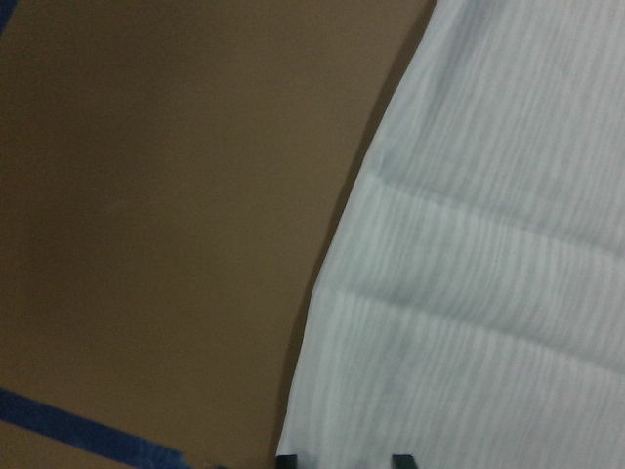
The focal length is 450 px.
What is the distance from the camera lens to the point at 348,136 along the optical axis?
6.77 inches

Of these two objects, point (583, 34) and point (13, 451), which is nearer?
point (13, 451)

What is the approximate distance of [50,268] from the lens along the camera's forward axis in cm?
15.9

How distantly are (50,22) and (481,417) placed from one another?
0.215m

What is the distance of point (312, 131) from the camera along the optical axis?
171 mm

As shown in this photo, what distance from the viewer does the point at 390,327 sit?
16.6cm

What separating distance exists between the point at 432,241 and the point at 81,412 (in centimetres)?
13.8

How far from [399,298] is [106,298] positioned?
0.344ft

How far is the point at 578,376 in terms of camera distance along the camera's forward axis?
173 mm

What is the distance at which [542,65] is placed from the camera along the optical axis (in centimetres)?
18.0

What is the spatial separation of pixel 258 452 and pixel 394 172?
113mm

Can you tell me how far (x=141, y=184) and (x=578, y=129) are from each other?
0.557 ft

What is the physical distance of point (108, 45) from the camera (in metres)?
0.166

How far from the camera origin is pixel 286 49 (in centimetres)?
17.2

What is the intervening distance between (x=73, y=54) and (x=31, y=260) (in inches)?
2.99

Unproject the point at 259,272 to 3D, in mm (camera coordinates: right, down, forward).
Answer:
(-20, 13, 165)

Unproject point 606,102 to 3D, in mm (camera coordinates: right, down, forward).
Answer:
(118, -54, 182)

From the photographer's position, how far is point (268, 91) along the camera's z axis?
0.559ft

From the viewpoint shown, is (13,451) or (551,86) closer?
(13,451)

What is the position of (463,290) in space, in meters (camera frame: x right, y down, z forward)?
(0.056, 0.020, 0.170)
